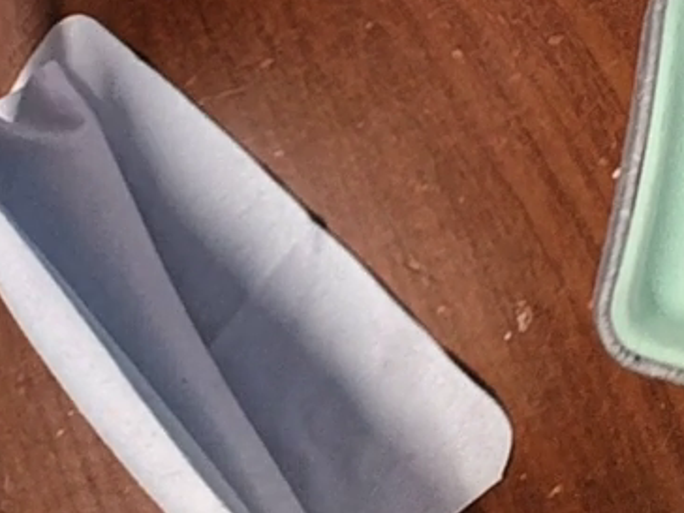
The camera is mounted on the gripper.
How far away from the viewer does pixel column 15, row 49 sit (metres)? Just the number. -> 0.14
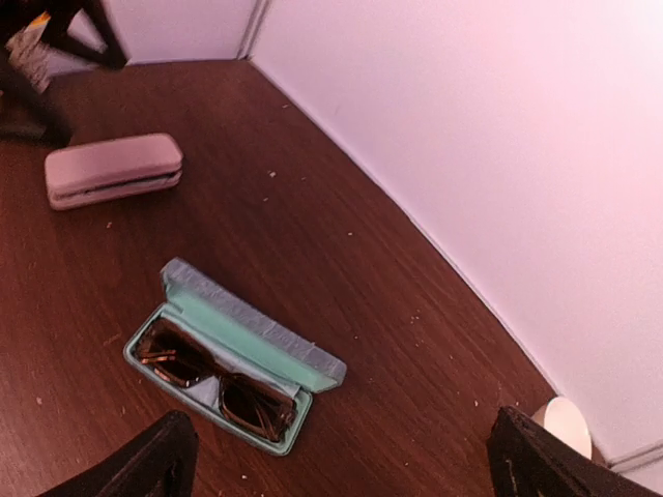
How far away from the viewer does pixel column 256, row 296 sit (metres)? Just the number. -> 0.35
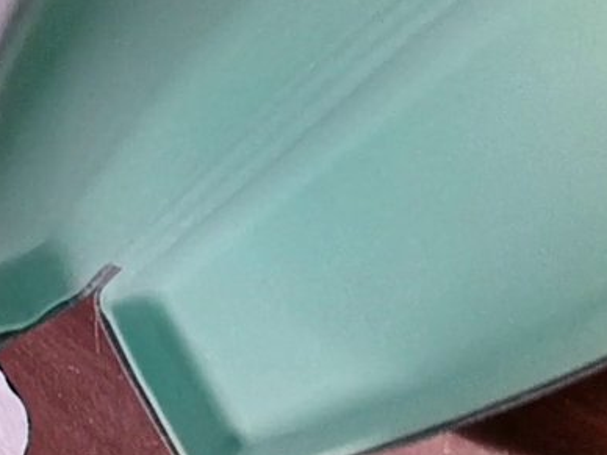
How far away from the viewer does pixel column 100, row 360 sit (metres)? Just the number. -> 0.18
